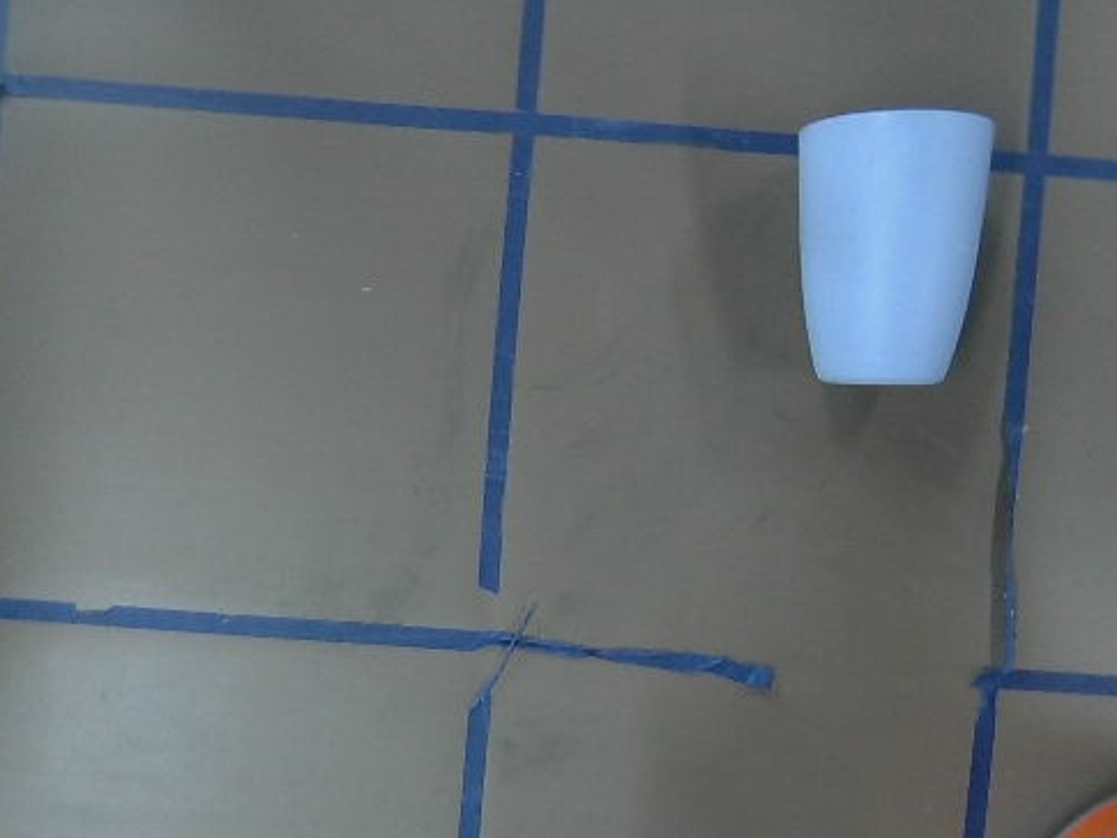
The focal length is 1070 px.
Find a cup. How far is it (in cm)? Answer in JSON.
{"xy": [892, 180], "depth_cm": 42.5}
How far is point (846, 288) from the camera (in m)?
0.44
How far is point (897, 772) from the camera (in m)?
0.51
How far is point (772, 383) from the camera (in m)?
0.50
